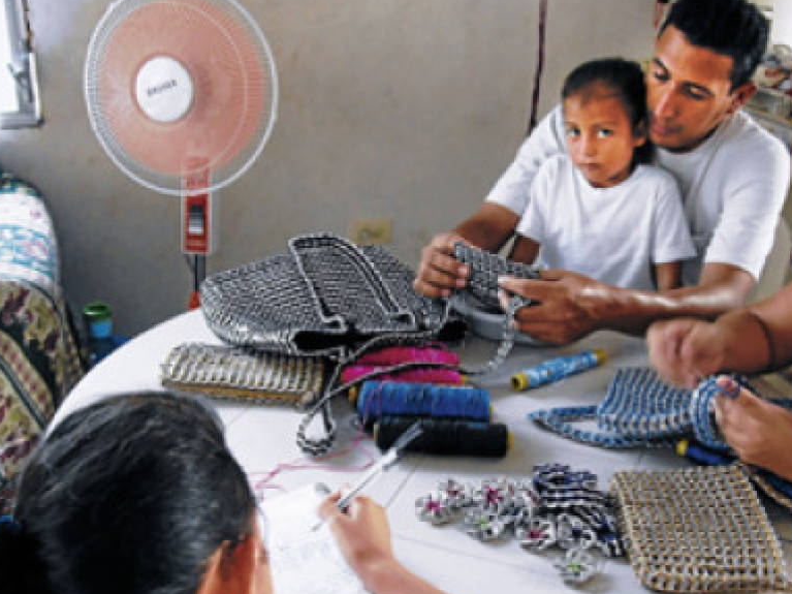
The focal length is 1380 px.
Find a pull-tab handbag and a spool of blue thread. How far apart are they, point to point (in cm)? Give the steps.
Pull-tab handbag: at (328, 313), depth ≈ 170.3 cm
Spool of blue thread: at (421, 401), depth ≈ 157.4 cm
Gap across the image ≈ 15.9 cm
Depth gap = 170.3 − 157.4 = 12.9 cm
Total distance = √(gap across the image² + depth gap²) = √(15.9² + 12.9²) = 20.5 cm
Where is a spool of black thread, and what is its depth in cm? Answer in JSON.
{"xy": [447, 436], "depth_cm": 153.1}
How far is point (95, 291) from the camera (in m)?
2.86
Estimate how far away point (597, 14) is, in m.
3.02
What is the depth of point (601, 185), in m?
2.05
